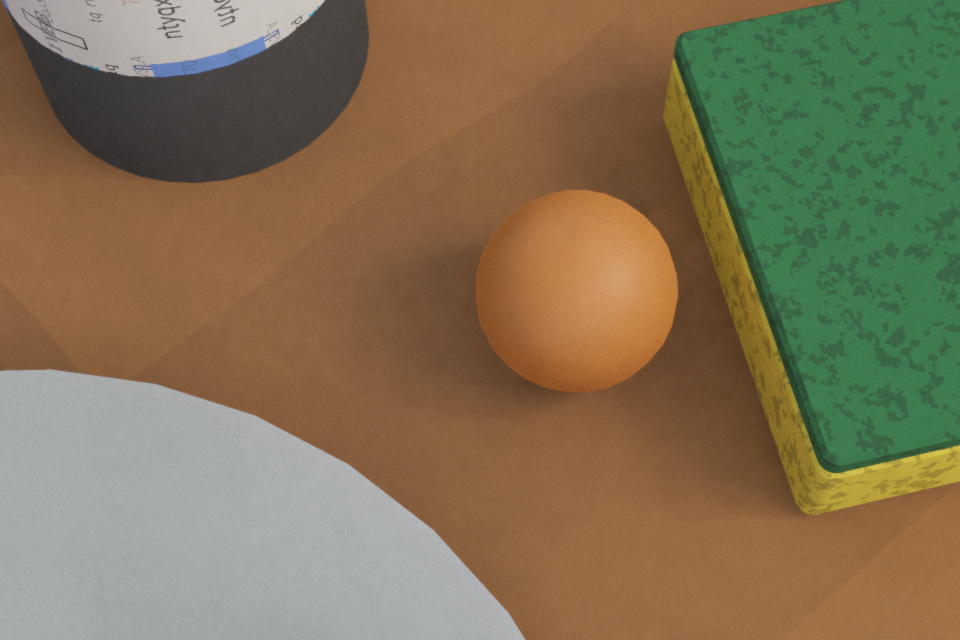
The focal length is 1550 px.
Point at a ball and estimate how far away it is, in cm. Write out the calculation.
Pixel: (576, 291)
Edge pixels: (476, 291), (677, 291)
Apparent size = 677 − 476 = 201 px
True size ≈ 3.9 cm
Depth = focal length × true size ÷ apparent size = 1550 × 3.9 ÷ 201 = 30.1 cm
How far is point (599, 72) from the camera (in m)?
0.353
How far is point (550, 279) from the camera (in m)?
0.286
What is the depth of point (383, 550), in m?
0.288
